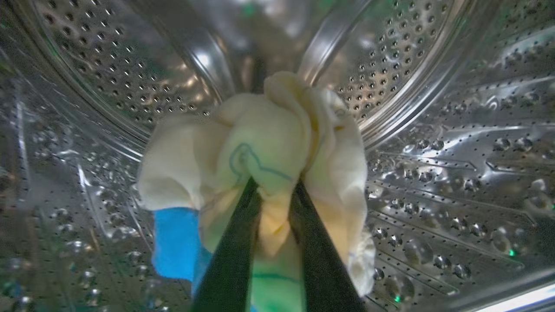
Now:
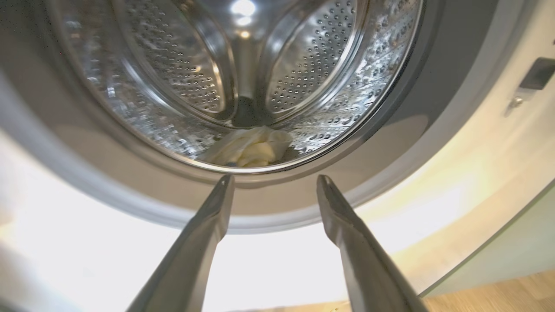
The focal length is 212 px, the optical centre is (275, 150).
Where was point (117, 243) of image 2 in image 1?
out of view
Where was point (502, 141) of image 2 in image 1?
out of view
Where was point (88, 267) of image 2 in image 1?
out of view
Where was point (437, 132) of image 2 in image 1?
out of view
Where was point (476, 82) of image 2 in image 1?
out of view
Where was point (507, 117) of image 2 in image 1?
out of view
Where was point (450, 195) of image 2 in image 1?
out of view
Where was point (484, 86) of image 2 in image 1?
out of view
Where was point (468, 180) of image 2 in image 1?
out of view
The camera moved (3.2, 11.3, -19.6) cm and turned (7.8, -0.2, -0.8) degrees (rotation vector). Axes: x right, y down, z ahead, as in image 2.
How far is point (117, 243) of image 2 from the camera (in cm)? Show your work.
In image 1: out of view, so can't triangulate
Depth by eye ≈ 19.6 cm
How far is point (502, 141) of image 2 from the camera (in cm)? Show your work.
In image 1: out of view, so can't triangulate
Depth by eye ≈ 16.2 cm
